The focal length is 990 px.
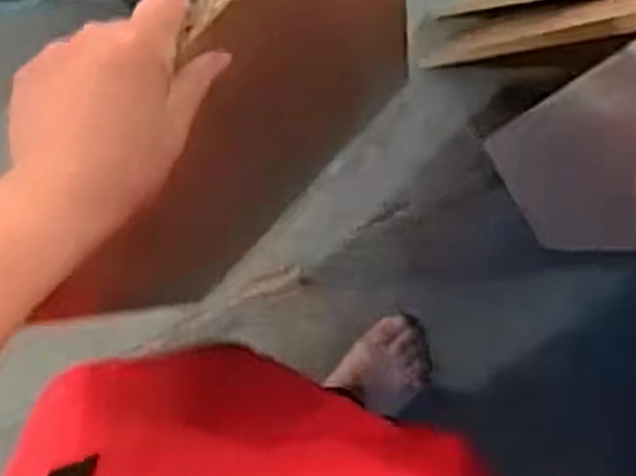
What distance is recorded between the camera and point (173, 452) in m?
0.56

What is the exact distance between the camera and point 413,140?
127.6cm

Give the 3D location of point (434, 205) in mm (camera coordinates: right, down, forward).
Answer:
(146, -42, 1272)

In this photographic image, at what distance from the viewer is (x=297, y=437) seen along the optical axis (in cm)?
56.9

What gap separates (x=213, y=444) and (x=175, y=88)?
0.711ft

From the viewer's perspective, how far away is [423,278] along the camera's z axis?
128.5cm

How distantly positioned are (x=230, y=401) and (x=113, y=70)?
0.908ft

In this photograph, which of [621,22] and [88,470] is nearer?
[88,470]

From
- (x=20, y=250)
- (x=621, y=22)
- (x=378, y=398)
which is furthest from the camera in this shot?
(x=378, y=398)

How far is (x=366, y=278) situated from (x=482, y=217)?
16.5cm

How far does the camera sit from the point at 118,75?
0.42 m

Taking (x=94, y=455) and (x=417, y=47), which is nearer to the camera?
(x=94, y=455)

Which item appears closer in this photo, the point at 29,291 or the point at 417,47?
the point at 29,291

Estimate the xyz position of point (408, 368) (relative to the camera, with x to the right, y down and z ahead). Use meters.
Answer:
(0.112, 0.165, 1.267)

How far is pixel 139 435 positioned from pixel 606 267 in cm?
77.1

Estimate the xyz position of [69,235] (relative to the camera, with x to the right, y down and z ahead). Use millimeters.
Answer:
(-102, -1, 397)

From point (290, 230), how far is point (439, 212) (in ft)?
0.63

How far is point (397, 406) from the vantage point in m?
1.27

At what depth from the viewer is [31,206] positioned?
38.0 centimetres

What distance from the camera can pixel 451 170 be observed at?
127.6cm

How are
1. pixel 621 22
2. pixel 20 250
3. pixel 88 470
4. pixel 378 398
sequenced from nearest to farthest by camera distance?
pixel 20 250 → pixel 88 470 → pixel 621 22 → pixel 378 398

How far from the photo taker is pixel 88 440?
2.012 feet

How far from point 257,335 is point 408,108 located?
35.0cm
